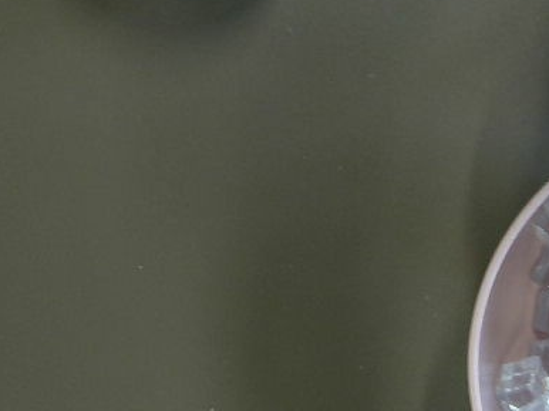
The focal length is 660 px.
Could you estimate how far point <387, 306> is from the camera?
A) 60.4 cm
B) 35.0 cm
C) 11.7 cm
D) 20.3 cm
B
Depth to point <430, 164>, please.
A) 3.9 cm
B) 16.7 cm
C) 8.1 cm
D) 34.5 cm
D
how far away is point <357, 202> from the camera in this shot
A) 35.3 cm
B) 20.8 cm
A
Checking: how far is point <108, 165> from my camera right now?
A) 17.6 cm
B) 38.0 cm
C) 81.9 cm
B
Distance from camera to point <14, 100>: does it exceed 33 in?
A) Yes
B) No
B
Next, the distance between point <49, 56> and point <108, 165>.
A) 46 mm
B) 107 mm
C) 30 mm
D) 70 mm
D
